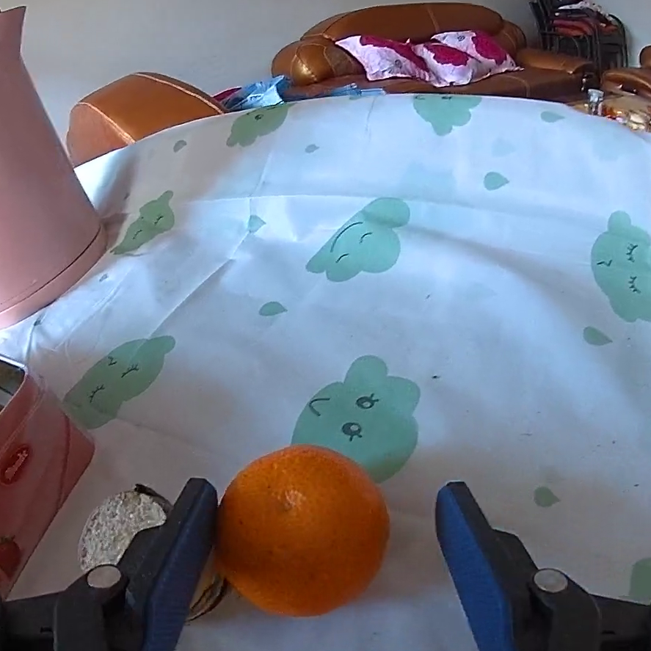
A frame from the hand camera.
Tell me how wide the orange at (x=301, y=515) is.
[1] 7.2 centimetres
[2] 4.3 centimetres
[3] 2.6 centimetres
2
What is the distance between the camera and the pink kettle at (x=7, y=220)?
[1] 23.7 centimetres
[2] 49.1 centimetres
1
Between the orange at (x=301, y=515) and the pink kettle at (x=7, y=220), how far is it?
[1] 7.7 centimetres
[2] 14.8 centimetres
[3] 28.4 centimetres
3
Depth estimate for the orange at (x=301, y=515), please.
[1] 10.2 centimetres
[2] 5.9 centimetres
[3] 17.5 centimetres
1
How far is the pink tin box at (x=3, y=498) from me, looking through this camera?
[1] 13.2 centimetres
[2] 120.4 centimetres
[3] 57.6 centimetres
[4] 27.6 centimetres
1
